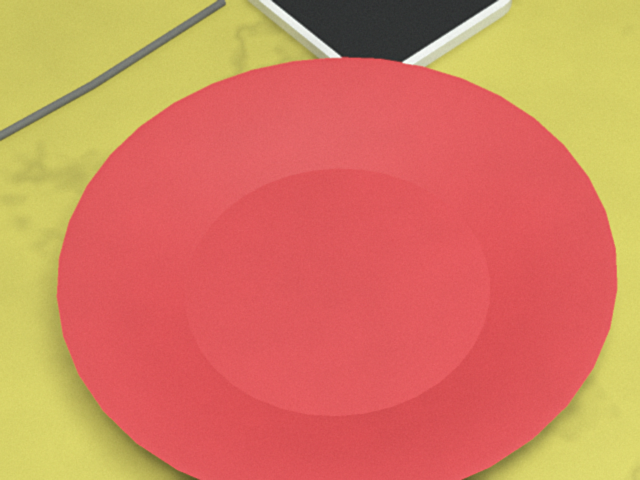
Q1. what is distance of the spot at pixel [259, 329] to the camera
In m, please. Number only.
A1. 0.411

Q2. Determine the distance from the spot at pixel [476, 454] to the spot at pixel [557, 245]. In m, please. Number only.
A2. 0.080

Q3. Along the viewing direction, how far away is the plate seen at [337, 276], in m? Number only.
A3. 0.422

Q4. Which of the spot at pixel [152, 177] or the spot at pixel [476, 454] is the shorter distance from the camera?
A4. spot at pixel [476, 454]

